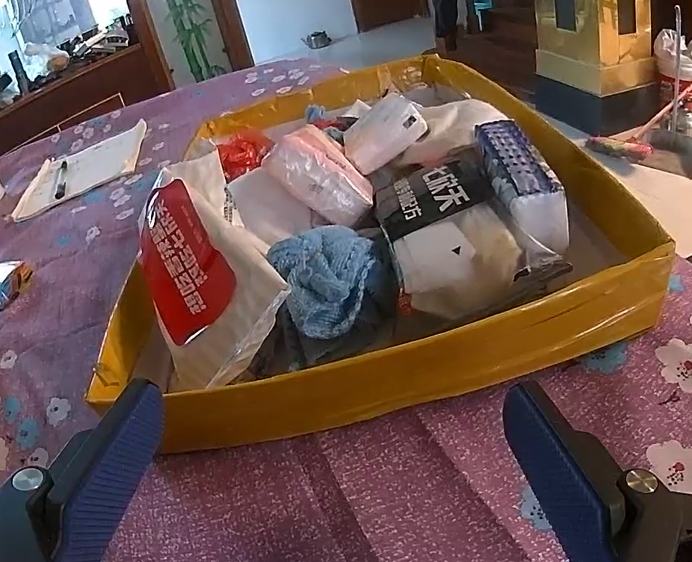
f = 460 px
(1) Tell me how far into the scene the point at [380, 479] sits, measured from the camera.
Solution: 15.1 centimetres
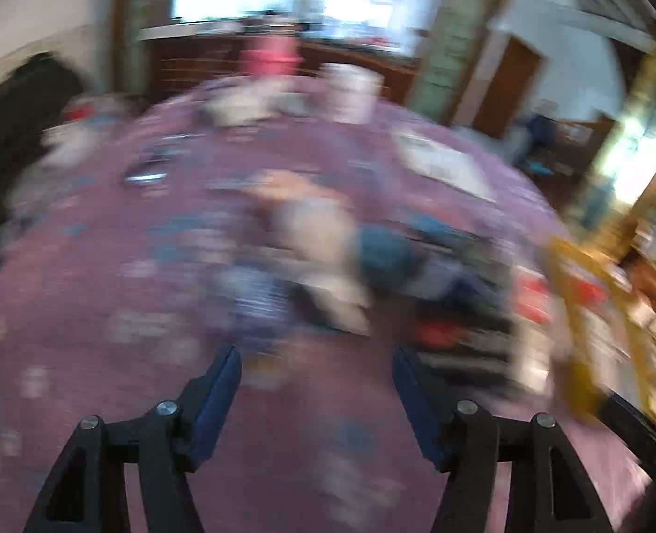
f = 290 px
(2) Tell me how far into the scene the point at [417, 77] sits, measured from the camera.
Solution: 97.6 centimetres
